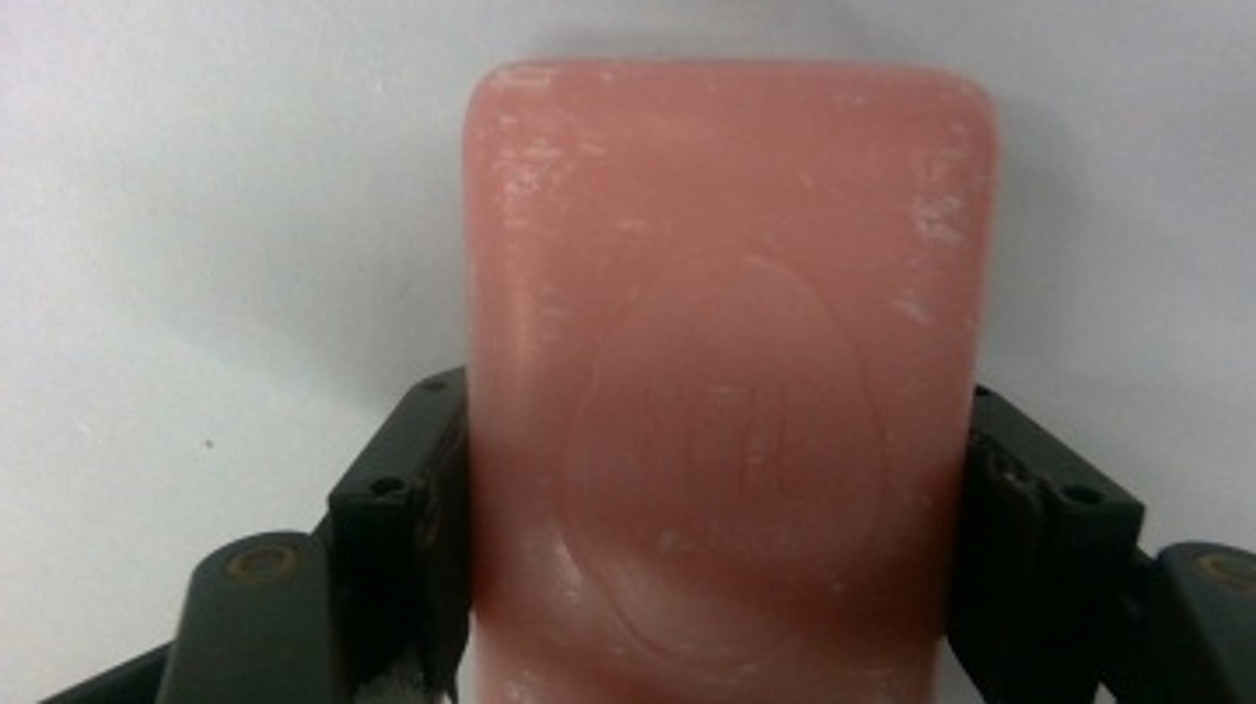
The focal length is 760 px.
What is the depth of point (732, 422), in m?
0.07
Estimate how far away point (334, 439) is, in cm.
10.8
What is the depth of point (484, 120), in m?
0.07
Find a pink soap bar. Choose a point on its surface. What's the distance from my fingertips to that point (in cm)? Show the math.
Where the fingertips would meet: pixel (678, 432), depth ≈ 11.2 cm
Pink soap bar: pixel (729, 285), depth ≈ 6.4 cm
Ahead = object depth − fingertip depth = 6.4 − 11.2 = -4.8 cm
Right of the fingertips ≈ 0.1 cm
Down from the fingertips ≈ -1.5 cm
Total distance = √(ahead² + right² + down²) = √((-4.8)² + 0.1² + (-1.5)²) = 5.0 cm
